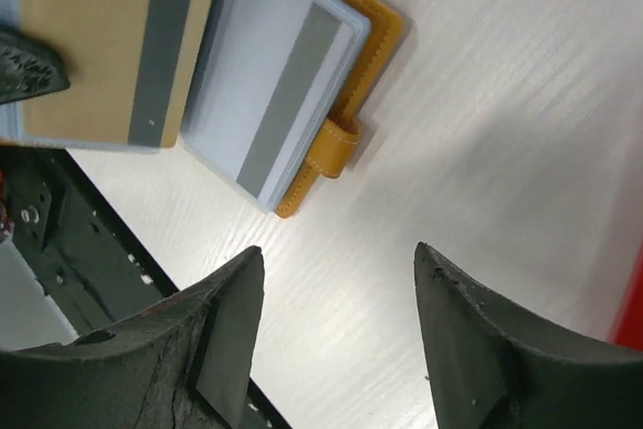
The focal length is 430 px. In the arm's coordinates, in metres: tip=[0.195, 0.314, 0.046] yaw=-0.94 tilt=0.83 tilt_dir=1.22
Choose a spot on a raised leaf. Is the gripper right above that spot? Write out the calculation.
Raised leaf: at (109, 29)
Where the gripper would land: (386, 229)
Offset right in the picture ≈ -0.077 m
Offset up in the picture ≈ 0.076 m
Picture right, in the arm's axes = (cos(yaw), sin(yaw)) = (cos(-0.94), sin(-0.94)) = (0.590, -0.808)
Picture up, in the arm's axes = (-sin(yaw), cos(yaw)) = (0.808, 0.590)
Move = offset right · picture right + offset up · picture up = -0.077 · (0.590, -0.808) + 0.076 · (0.808, 0.590) = (0.016, 0.107) m
Goal = tip + move = (0.195, 0.314) + (0.016, 0.107) = (0.211, 0.421) m
Length of the move = √(0.016² + 0.107²) = 0.108 m
Lined up (within 0.02 m)? 0.108 ≥ 0.02, so no
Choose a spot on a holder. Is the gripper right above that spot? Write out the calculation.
Holder: at (274, 95)
Where the gripper would land: (386, 229)
Offset right in the picture ≈ -0.038 m
Offset up in the picture ≈ 0.054 m
Picture right, in the arm's axes = (cos(yaw), sin(yaw)) = (cos(-0.94), sin(-0.94)) = (0.590, -0.808)
Picture up, in the arm's axes = (-sin(yaw), cos(yaw)) = (0.808, 0.590)
Move = offset right · picture right + offset up · picture up = -0.038 · (0.590, -0.808) + 0.054 · (0.808, 0.590) = (0.021, 0.063) m
Goal = tip + move = (0.195, 0.314) + (0.021, 0.063) = (0.216, 0.377) m
Length of the move = √(0.021² + 0.063²) = 0.066 m
Lined up (within 0.02 m)? 0.066 ≥ 0.02, so no
